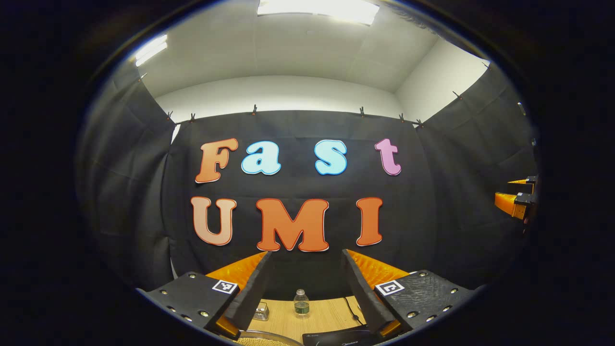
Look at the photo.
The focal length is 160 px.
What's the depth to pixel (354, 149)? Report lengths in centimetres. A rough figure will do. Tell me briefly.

Pixel (354, 149) sits 70 cm from the camera.

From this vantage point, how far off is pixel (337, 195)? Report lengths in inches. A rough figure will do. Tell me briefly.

From the viewpoint of this photo, pixel (337, 195) is 25 in away.

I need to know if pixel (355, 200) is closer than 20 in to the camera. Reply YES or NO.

NO

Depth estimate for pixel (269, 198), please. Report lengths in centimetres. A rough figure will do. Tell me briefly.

The estimated depth of pixel (269, 198) from the camera is 62 cm.

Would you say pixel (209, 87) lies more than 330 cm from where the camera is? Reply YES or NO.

NO

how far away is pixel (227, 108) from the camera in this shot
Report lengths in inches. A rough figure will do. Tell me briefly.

Looking through the camera, pixel (227, 108) is about 57 in away.

